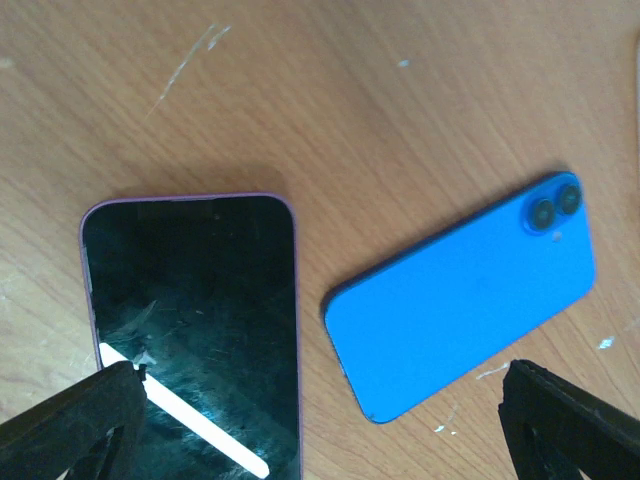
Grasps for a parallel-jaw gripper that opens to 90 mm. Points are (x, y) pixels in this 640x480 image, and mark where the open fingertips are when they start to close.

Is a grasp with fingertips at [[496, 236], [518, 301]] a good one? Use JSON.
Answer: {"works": false, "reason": "too_narrow"}

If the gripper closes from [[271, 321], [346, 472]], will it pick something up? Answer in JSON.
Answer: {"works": false, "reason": "misses"}

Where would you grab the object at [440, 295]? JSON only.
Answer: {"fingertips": [[446, 206], [492, 364]]}

